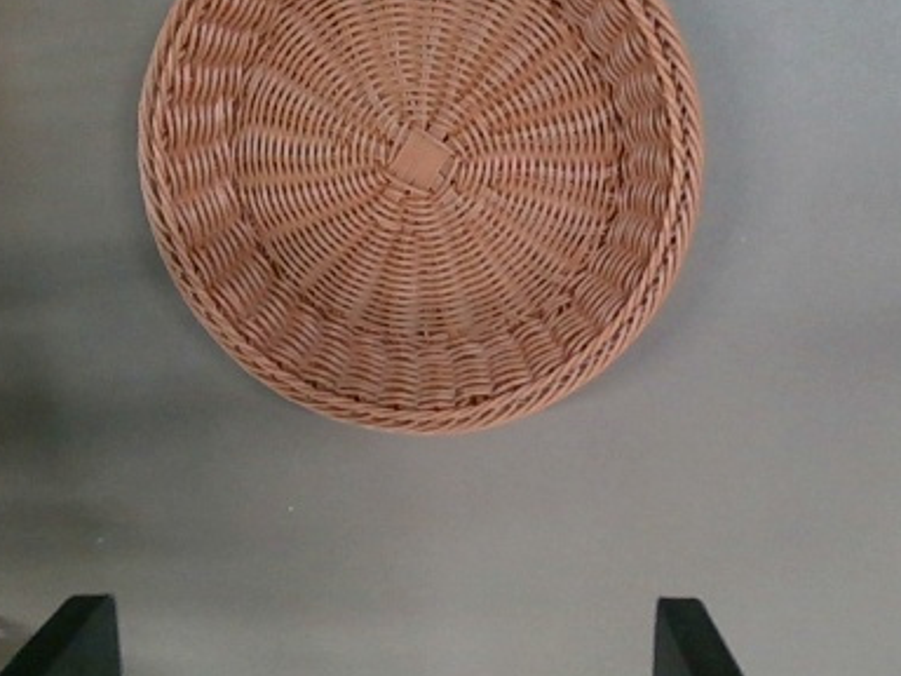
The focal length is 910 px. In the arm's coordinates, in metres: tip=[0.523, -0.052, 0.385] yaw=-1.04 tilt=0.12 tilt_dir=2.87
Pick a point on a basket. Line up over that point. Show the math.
Basket: pixel (421, 137)
Where the gripper would land: (493, 250)
Gap right in the picture ≈ -0.040 m
Gap up in the picture ≈ 0.064 m
Picture right, in the arm's axes = (cos(yaw), sin(yaw)) = (cos(-1.04), sin(-1.04)) = (0.506, -0.862)
Picture up, in the arm's axes = (-sin(yaw), cos(yaw)) = (0.862, 0.506)
Move = gap right × picture right + gap up × picture up = -0.040 × (0.506, -0.862) + 0.064 × (0.862, 0.506) = (0.035, 0.067) m
New position = tip + move = (0.523, -0.052) + (0.035, 0.067) = (0.558, 0.015) m
Distance to move = √(0.035² + 0.067²) = 0.076 m
Lined up to begin with (within 0.02 m)? 0.076 ≥ 0.02, so no
